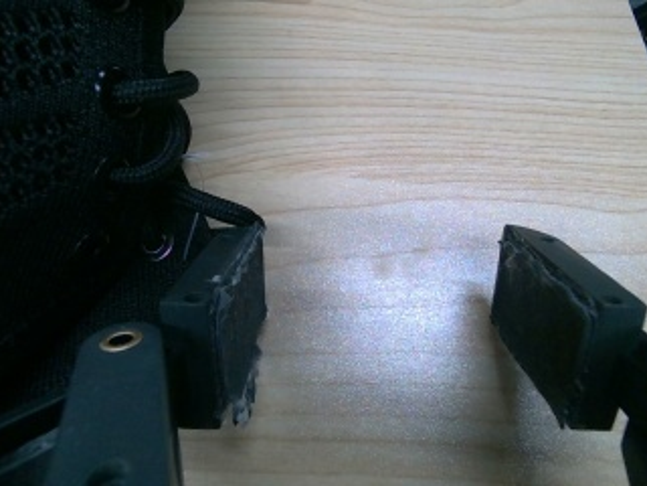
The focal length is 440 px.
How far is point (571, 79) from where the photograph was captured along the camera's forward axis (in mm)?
144

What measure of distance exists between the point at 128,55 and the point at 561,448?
12.0cm

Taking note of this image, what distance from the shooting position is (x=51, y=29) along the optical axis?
0.244 ft

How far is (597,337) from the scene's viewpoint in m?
0.064

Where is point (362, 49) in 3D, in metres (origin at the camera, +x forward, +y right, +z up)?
(0.153, 0.014, 0.068)

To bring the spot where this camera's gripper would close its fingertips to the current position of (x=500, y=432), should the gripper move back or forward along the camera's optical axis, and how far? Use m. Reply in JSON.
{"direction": "back", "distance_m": 0.019}

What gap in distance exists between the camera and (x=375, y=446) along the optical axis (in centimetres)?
9.2

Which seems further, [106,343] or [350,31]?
[350,31]

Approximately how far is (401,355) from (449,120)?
76mm

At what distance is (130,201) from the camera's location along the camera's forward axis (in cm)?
9.7

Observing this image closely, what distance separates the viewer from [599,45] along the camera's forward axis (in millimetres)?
152

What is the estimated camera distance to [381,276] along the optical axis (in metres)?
0.111

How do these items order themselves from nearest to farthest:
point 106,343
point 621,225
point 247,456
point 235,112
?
point 106,343 < point 247,456 < point 621,225 < point 235,112

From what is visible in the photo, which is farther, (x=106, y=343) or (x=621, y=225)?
(x=621, y=225)

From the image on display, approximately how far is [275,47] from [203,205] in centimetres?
7.9

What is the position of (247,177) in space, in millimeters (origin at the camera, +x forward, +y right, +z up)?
(127, -22, 19)

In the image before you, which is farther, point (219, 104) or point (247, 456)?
point (219, 104)

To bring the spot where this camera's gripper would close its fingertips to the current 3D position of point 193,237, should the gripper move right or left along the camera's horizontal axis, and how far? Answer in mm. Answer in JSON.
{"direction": "left", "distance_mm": 46}

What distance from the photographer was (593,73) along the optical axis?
145mm

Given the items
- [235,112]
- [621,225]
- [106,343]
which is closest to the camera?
[106,343]

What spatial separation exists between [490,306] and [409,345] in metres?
0.023

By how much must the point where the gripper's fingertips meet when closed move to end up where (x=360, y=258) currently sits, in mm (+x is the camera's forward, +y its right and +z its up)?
(2, -5, 5)

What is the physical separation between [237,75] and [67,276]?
89 mm

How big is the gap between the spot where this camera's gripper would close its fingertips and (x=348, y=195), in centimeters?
2.6

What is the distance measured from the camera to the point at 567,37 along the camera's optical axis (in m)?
0.154

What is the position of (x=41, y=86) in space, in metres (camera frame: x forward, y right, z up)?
(0.074, -0.046, 0.026)

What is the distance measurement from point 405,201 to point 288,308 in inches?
1.74
